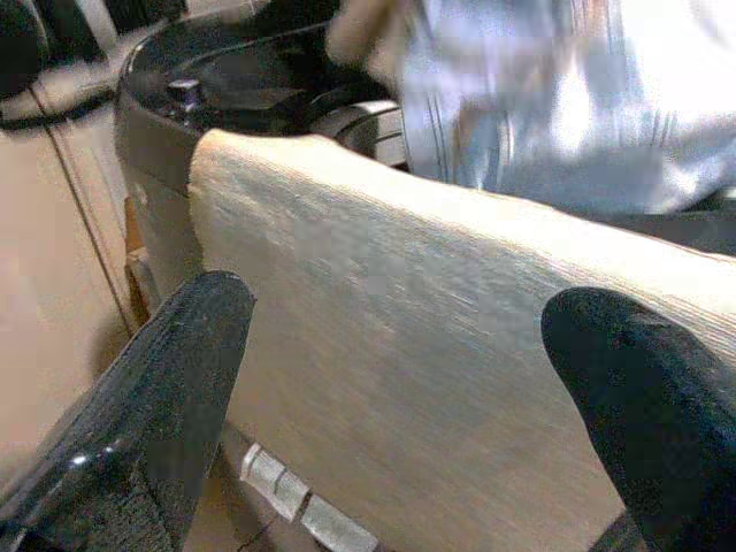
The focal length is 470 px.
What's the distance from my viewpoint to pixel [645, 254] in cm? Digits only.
20.2
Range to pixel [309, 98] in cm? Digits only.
52.4
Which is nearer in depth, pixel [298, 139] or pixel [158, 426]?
pixel [158, 426]
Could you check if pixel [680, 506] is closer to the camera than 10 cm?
Yes.
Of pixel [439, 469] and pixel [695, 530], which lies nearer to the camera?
pixel [695, 530]
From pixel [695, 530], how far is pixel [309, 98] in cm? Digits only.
52.6
